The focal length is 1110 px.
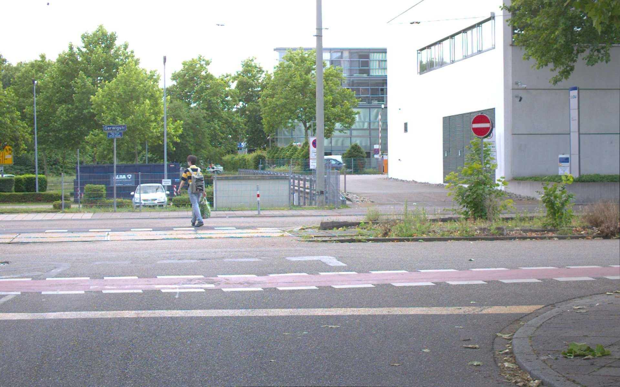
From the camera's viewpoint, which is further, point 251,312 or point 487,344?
point 251,312

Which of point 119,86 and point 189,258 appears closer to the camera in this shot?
point 189,258

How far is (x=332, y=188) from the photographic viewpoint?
3880 centimetres

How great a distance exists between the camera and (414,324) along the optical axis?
35.3 feet

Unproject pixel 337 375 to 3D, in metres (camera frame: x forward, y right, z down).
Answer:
(8.16, 0.22, 1.36)

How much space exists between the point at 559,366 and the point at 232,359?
253 centimetres

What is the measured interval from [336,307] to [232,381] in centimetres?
424

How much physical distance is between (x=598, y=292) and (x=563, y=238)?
878 centimetres

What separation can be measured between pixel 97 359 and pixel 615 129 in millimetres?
40400

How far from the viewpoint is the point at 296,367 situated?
847 centimetres

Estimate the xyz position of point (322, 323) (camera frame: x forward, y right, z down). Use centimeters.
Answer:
(1068, 14, 129)

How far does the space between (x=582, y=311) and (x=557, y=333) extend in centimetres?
150

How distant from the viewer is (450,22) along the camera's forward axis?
55.8 metres

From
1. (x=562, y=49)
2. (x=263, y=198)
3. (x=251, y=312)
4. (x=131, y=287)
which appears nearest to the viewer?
(x=251, y=312)

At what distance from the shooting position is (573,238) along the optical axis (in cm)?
2192

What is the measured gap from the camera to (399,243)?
69.6 feet

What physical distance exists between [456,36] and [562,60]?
16275 mm

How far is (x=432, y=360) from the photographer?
28.7 feet

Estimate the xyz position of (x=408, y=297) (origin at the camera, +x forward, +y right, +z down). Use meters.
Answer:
(12.74, 1.16, 1.23)

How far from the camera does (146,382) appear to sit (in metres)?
7.68

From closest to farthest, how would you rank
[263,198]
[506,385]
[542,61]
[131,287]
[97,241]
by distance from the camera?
[506,385], [131,287], [97,241], [263,198], [542,61]

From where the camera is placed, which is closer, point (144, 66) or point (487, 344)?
point (487, 344)

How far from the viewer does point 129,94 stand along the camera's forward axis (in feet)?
248
